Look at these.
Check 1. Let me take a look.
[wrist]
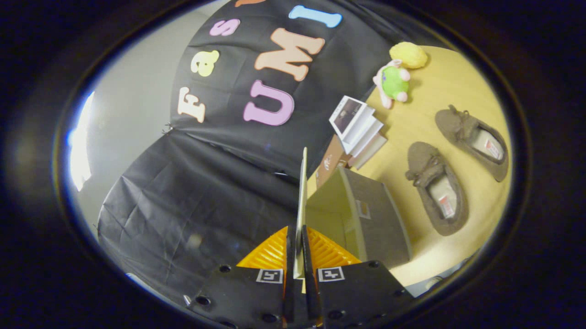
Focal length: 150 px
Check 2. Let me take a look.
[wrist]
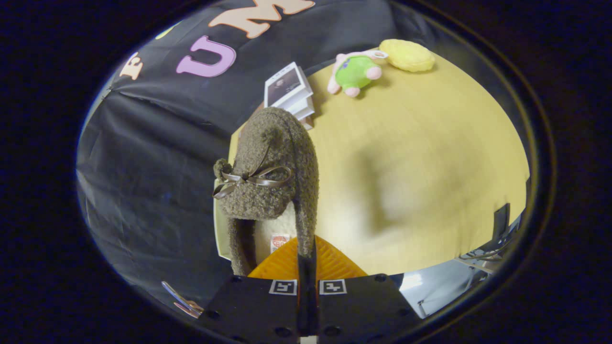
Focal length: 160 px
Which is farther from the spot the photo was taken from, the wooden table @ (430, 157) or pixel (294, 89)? pixel (294, 89)
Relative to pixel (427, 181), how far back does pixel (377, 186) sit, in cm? about 6 cm
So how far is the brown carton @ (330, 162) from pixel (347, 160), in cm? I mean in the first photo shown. about 9 cm
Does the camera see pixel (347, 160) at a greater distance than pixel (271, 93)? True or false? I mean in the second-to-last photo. false
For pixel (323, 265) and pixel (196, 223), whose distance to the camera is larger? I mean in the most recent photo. pixel (196, 223)
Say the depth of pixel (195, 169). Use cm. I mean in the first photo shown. about 82 cm
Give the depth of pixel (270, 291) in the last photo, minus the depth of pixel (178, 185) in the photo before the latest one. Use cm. -63 cm
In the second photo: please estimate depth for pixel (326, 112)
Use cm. about 45 cm
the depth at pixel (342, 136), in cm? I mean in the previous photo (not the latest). about 51 cm
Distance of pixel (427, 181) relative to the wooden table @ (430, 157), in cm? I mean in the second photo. about 6 cm
